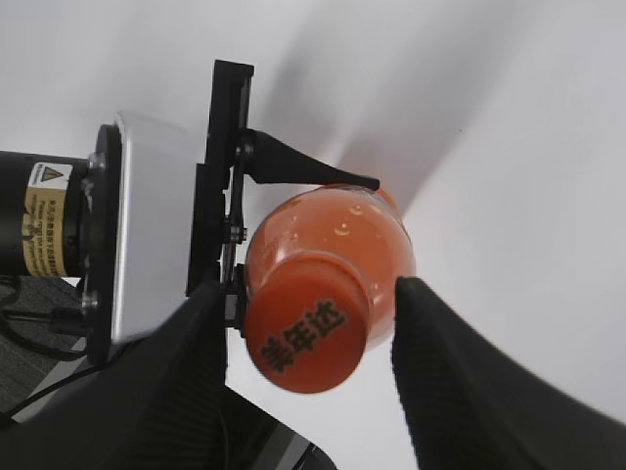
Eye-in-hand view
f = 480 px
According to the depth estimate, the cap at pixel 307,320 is one hundred ten millimetres from the camera.
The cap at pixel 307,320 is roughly twenty-eight millimetres across.
